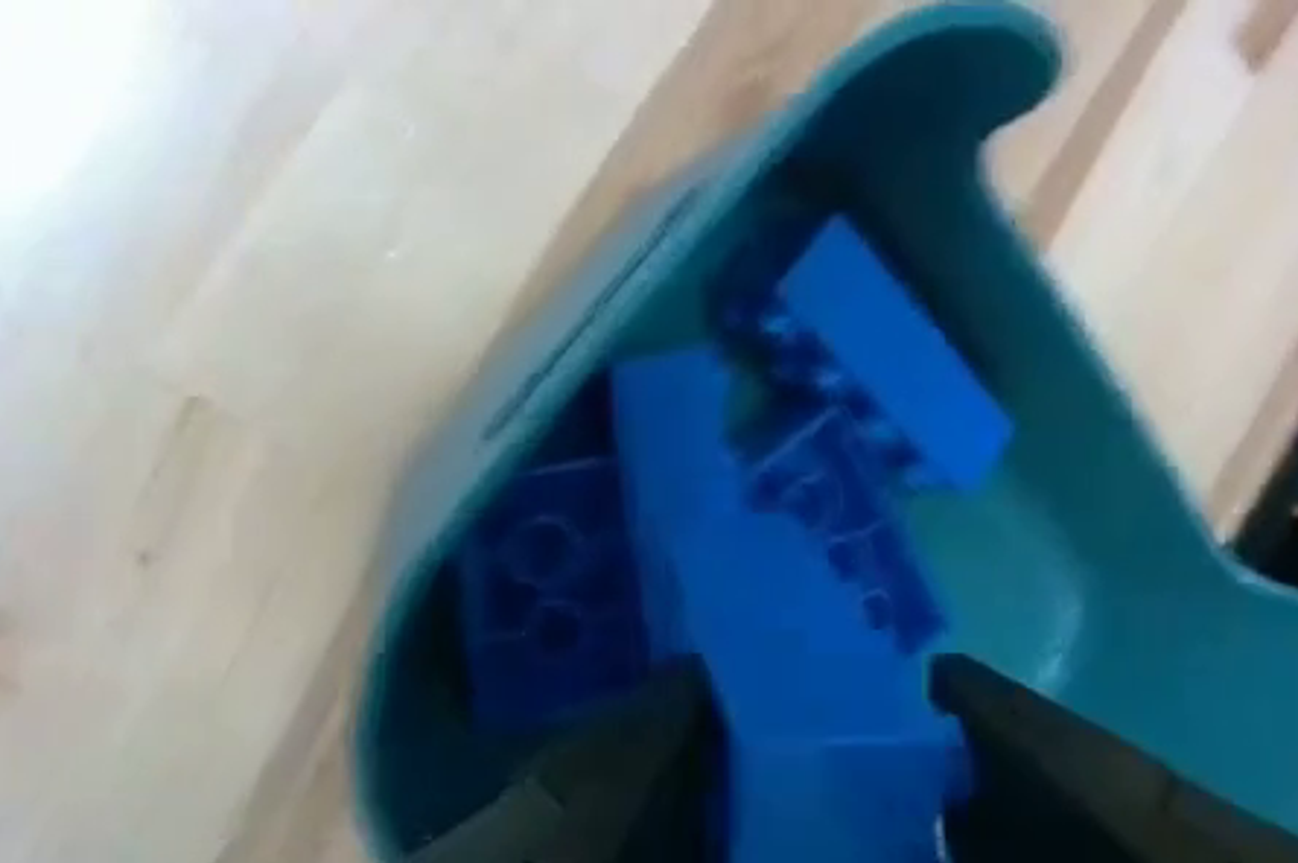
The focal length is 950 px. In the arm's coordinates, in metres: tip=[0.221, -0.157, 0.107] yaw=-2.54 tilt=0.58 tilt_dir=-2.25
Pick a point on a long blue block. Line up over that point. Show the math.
Long blue block: at (797, 672)
Spot straight below the gripper: (582, 583)
Error right in the image: about -0.011 m (measured parallel to the ground, though from here the point appears right of the landing spot)
Error up in the image: about 0.009 m (measured parallel to the ground, though from here the point appears below the landing spot)
Image right, in the arm's axes = (cos(yaw), sin(yaw)) = (cos(-2.54), sin(-2.54)) = (-0.824, -0.566)
Image up, in the arm's axes = (-sin(yaw), cos(yaw)) = (0.566, -0.824)
Move = error right * image right + error up * image up = -0.011 * (-0.824, -0.566) + 0.009 * (0.566, -0.824) = (0.014, -0.001) m
Target = tip + move = (0.221, -0.157) + (0.014, -0.001) = (0.235, -0.158) m
Distance to move = sqrt(0.014^2 + (-0.001)^2) = 0.014 m
Lined up before the move (within 0.02 m)? 0.014 < 0.02, so yes
